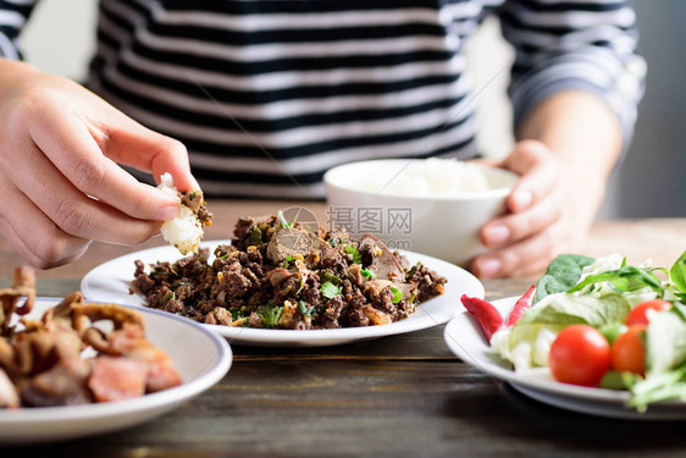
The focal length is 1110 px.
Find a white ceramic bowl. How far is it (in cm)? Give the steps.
Position in the image: (416, 210)
Opposite edges: (328, 200), (497, 215)
Size in pixels = sqrt((497 - 328)^2 + (215 - 200)^2) = 170 px
Actual size: about 12.6 cm
Depth = focal length * actual size / size in pixels = 1110 * 12.6 / 170 = 82.3 cm
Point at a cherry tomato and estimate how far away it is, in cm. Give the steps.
Position in the image: (580, 356)
Opposite edges: (551, 370), (607, 342)
Size in pixels = sqrt((607 - 551)^2 + (370 - 342)^2) = 63 px
Actual size: about 3.0 cm
Depth = focal length * actual size / size in pixels = 1110 * 3.0 / 63 = 52.9 cm
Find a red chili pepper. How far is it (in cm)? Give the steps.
Position in the image: (483, 314)
Opposite edges: (464, 294), (498, 329)
Size in pixels = sqrt((498 - 464)^2 + (329 - 294)^2) = 49 px
Actual size: about 2.7 cm
Depth = focal length * actual size / size in pixels = 1110 * 2.7 / 49 = 61.2 cm
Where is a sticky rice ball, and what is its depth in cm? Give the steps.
Position in the image: (181, 224)
Opposite edges: (164, 174), (189, 252)
Size in pixels = sqrt((189 - 164)^2 + (252 - 174)^2) = 82 px
Actual size: about 4.9 cm
Depth = focal length * actual size / size in pixels = 1110 * 4.9 / 82 = 66.3 cm
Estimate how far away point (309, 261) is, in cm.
66.0
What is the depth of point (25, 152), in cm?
67.2
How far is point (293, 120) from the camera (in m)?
1.034
